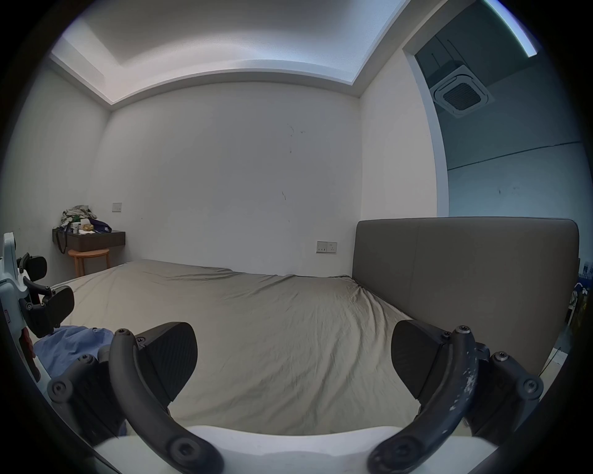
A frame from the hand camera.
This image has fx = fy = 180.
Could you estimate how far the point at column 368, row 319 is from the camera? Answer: I'd say 2.4 feet.
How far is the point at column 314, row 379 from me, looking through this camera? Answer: I'd say 1.2 feet.
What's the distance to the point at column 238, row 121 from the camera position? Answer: It's roughly 4.3 feet from the lens.
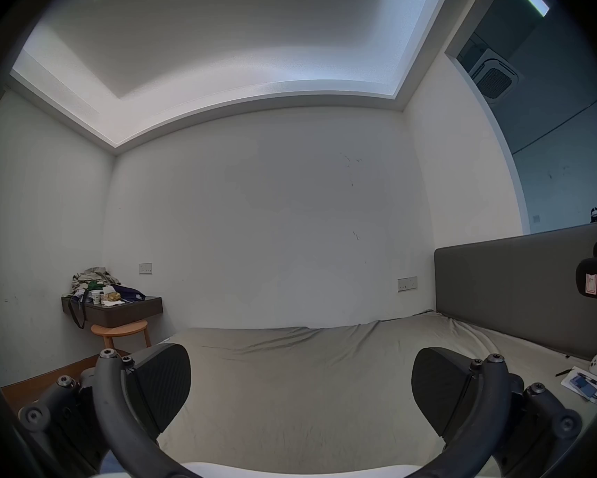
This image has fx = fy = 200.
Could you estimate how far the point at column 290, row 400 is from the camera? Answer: I'd say 1.7 feet.
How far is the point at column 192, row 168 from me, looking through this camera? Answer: I'd say 4.9 feet.
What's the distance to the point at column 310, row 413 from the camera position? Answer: It's roughly 1.5 feet from the lens.
